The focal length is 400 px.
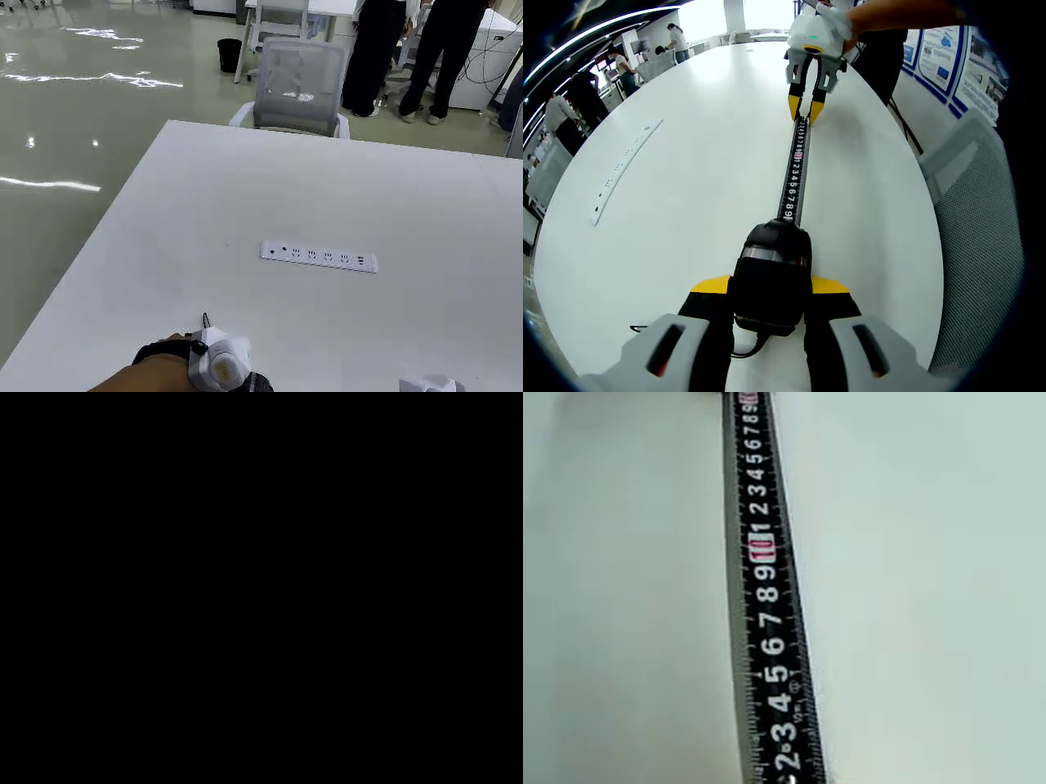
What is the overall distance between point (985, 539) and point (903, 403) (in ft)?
0.334

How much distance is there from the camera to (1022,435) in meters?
0.215

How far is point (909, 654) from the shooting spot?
14.8 centimetres

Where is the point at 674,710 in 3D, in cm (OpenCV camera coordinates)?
(-4.0, 4.4, 13.5)

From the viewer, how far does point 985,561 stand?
0.169m

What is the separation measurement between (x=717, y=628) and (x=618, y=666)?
0.137 ft

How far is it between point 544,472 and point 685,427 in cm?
8.3

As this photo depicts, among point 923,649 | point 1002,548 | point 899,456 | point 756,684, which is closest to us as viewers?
point 756,684

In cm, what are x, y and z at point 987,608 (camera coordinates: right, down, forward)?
(9.0, 0.8, 15.9)

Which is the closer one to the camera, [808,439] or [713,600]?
[713,600]

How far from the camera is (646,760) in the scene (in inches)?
4.96

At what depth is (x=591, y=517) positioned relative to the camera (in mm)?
169

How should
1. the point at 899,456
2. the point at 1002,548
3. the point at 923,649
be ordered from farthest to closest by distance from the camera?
the point at 899,456
the point at 1002,548
the point at 923,649

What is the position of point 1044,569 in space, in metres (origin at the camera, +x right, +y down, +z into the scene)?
(0.134, -0.011, 0.170)

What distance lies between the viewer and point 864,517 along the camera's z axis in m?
0.175

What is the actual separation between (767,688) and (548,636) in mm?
96

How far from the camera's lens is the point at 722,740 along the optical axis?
131 millimetres

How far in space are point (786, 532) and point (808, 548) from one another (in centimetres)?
1.6

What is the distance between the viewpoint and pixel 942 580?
16.3 cm

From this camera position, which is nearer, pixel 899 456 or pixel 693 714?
pixel 693 714

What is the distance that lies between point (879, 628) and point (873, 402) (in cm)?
14.3

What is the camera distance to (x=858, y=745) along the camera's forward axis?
0.434ft

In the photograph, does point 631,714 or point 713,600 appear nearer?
point 631,714
